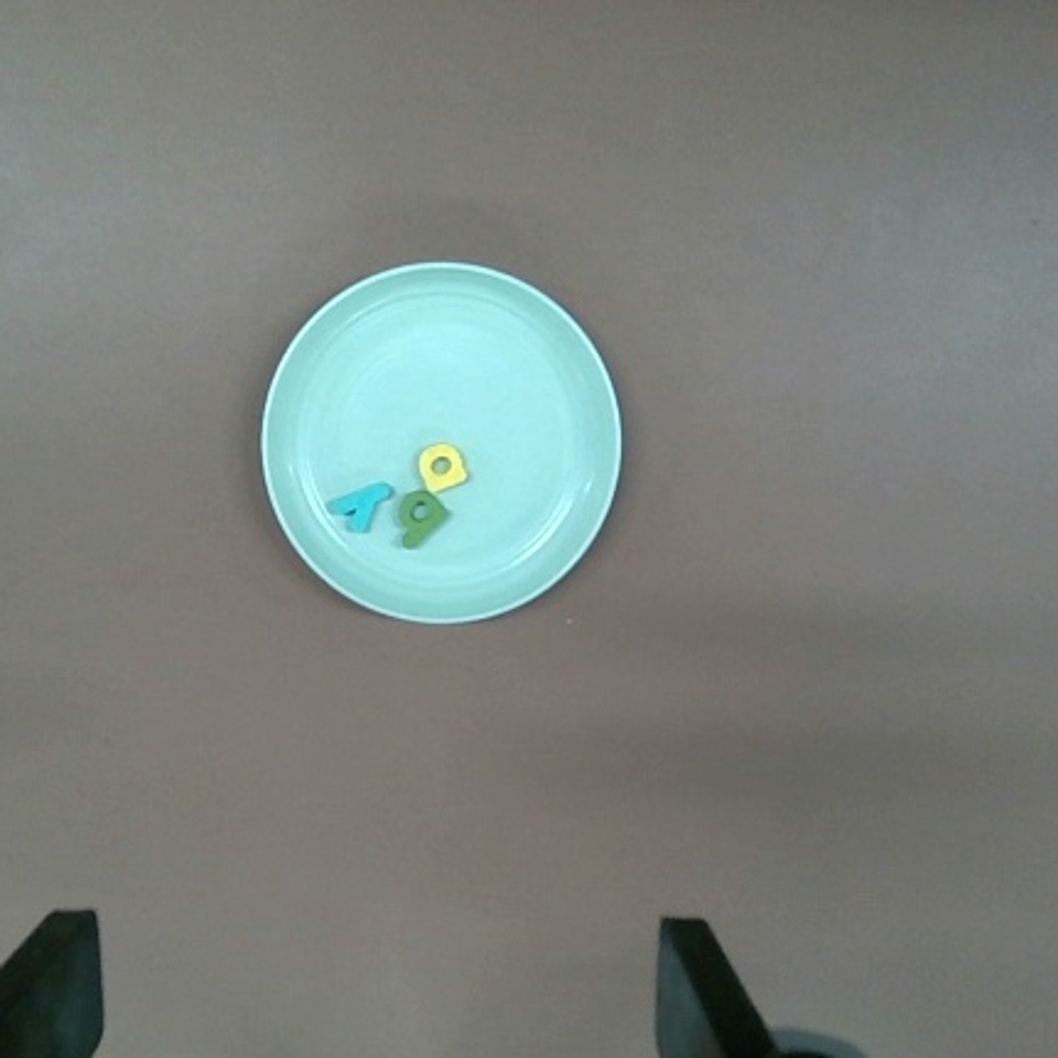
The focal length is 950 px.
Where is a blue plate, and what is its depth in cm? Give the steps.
Pixel: (430, 354)
Edges: (441, 263), (441, 622)
Size in pixels = 622 - 263 = 359 px
Actual size ≈ 19.8 cm
Distance from the camera = focal length · actual size / size in pixels = 950 · 19.8 / 359 = 52.4 cm
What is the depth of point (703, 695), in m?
0.585
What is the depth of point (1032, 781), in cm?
60.0
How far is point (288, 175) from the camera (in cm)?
51.5
